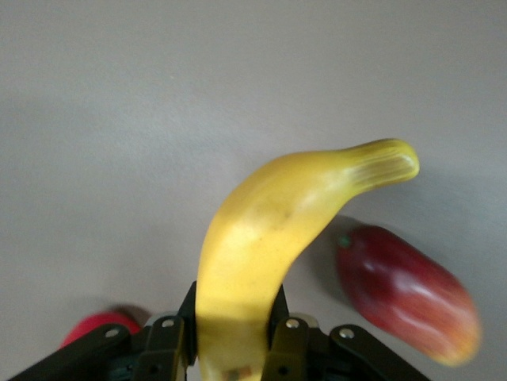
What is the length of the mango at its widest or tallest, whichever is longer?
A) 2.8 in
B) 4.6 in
B) 4.6 in
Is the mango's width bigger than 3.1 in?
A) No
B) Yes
A) No
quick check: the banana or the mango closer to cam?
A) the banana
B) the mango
A) the banana
